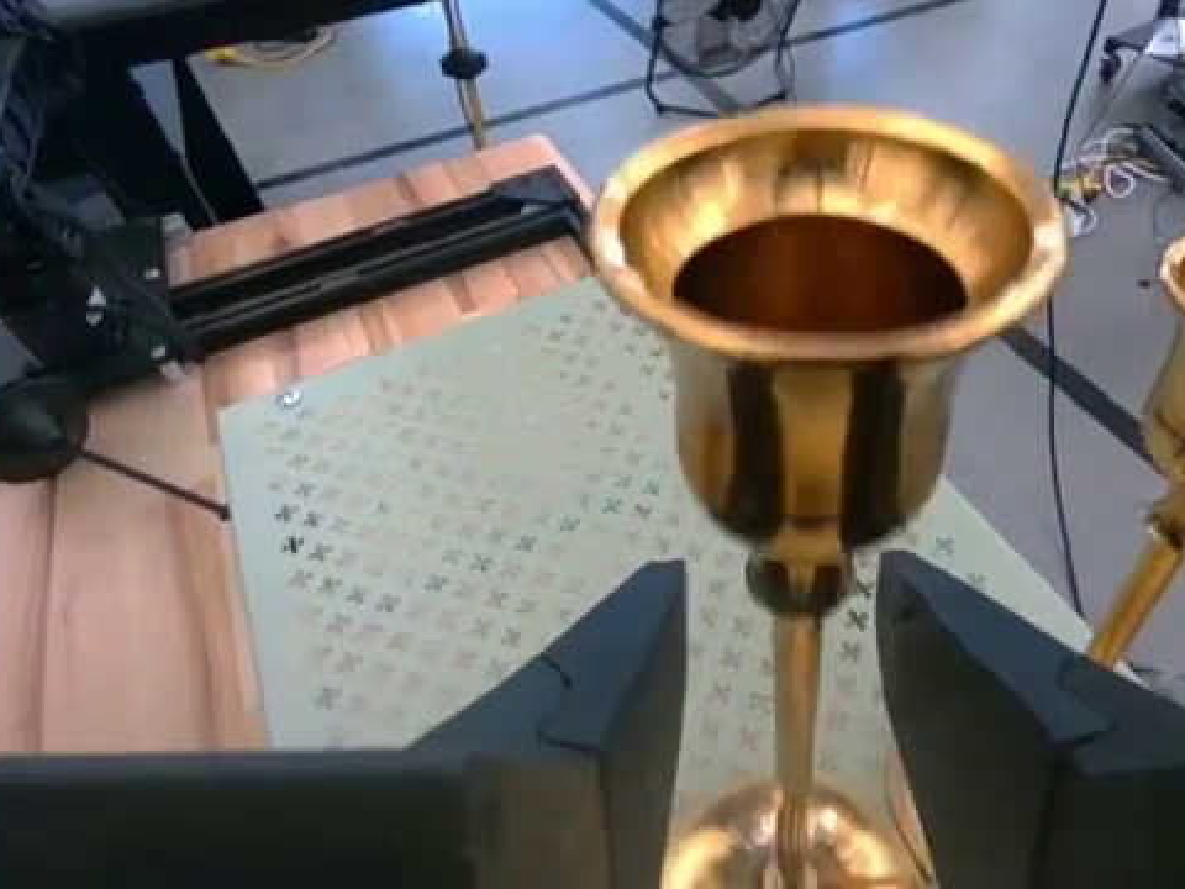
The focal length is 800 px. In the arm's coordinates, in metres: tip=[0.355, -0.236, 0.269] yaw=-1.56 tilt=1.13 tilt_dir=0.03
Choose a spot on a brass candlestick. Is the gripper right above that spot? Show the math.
Brass candlestick: pixel (815, 398)
Going straight down, the gripper lands at: (776, 879)
Error right in the image ≈ 0.000 m
Error up in the image ≈ -0.015 m, ignoring height (the point only appears above the landing spot because of the viewpoint)
Image right, in the arm's axes = (cos(yaw), sin(yaw)) = (cos(-1.56), sin(-1.56)) = (0.011, -1.000)
Image up, in the arm's axes = (-sin(yaw), cos(yaw)) = (1.000, 0.011)
Move = error right * image right + error up * image up = 0.000 * (0.011, -1.000) + (-0.015) * (1.000, 0.011) = (-0.015, 0.000) m
Goal = tip + move = (0.355, -0.236) + (-0.015, 0.000) = (0.340, -0.236) m
Distance to move = sqrt((-0.015)^2 + 0.000^2) = 0.015 m
Lined up (within 0.02 m)? 0.015 < 0.02, so yes
